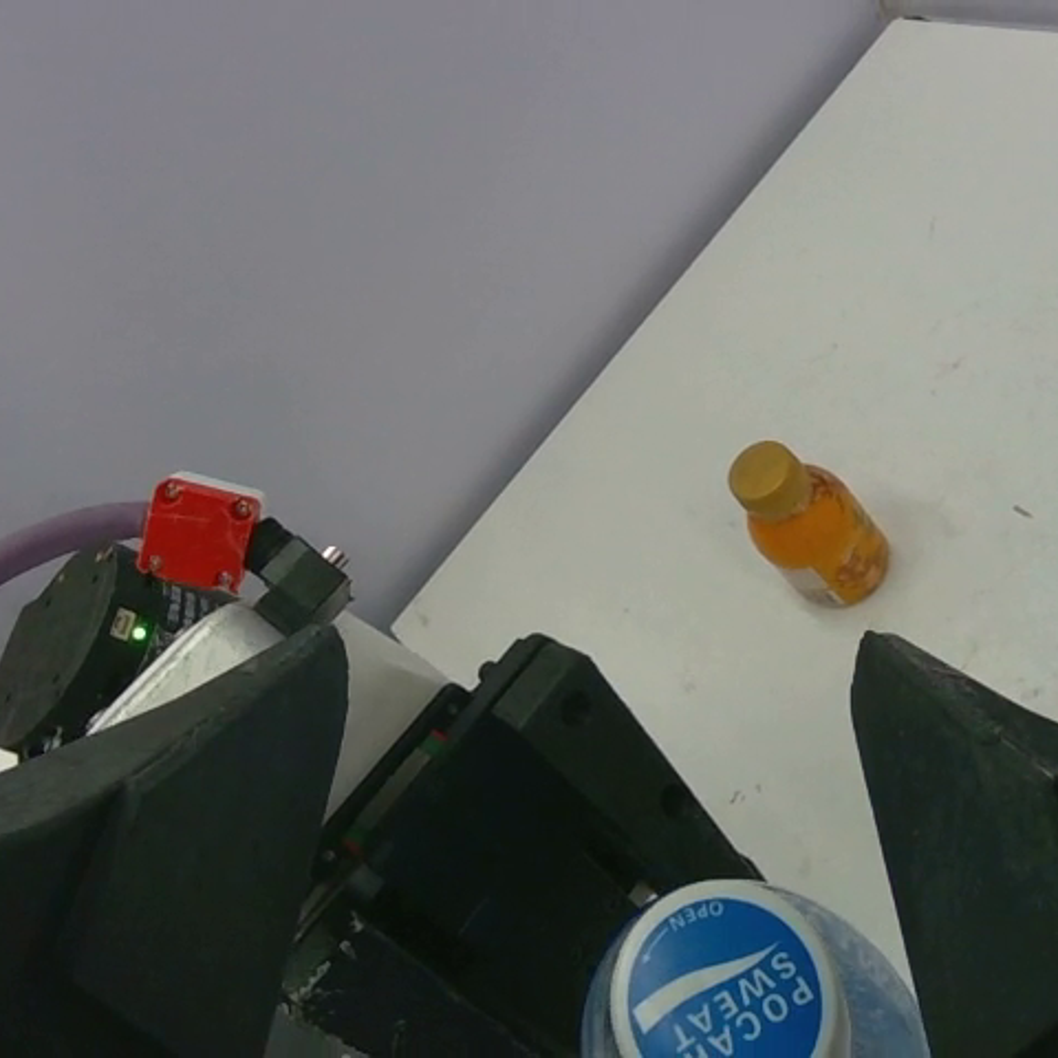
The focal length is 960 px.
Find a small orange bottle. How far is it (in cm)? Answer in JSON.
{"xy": [814, 534], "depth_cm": 54.3}
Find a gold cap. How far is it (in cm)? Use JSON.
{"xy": [770, 483], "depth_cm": 52.3}
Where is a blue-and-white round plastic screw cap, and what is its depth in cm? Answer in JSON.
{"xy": [724, 981], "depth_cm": 12.0}
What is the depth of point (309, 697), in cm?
13.0
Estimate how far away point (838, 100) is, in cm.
84.4
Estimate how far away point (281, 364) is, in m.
0.705
